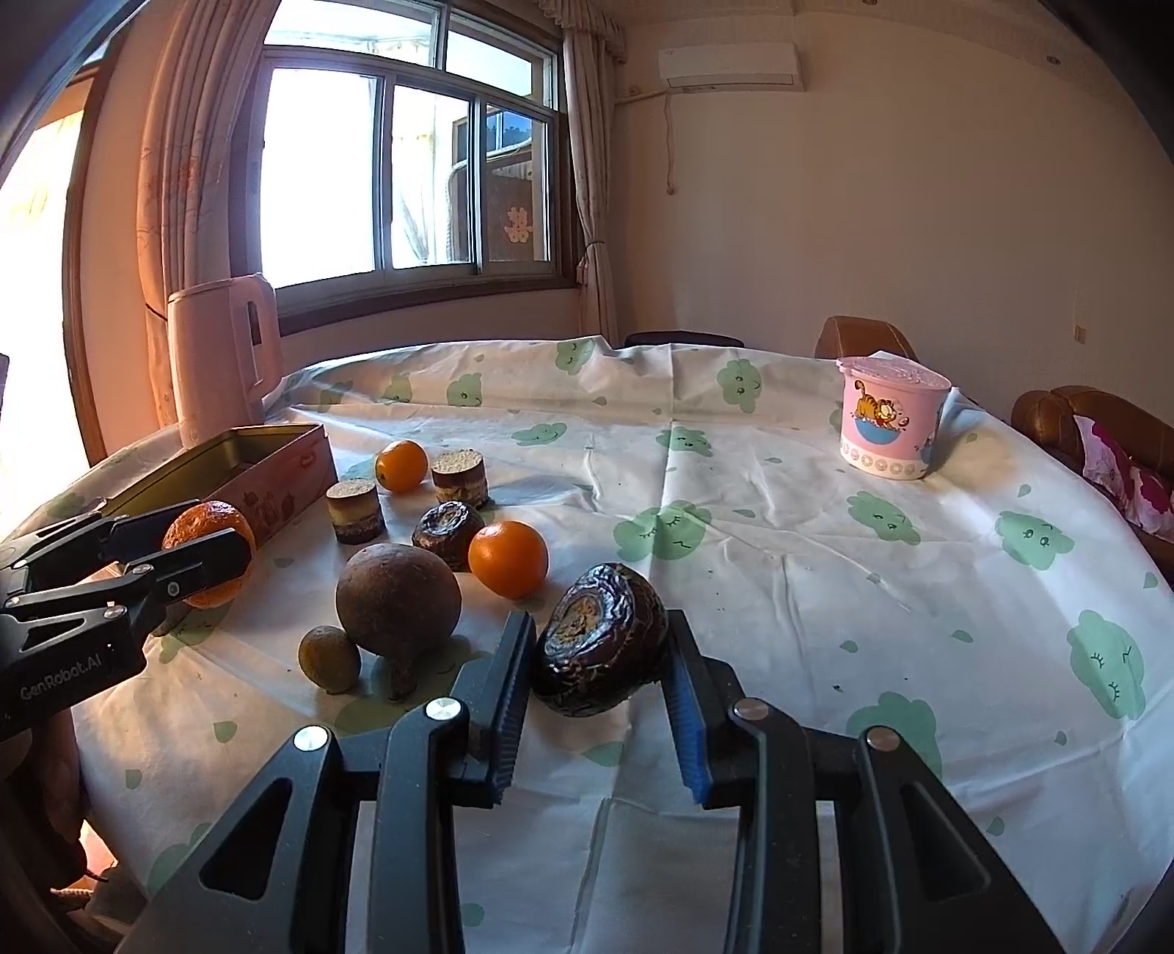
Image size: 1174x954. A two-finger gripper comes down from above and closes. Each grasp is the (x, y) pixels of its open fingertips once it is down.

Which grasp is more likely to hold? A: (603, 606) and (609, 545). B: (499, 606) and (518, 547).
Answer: B

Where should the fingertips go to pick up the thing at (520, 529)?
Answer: [[434, 574], [589, 572]]

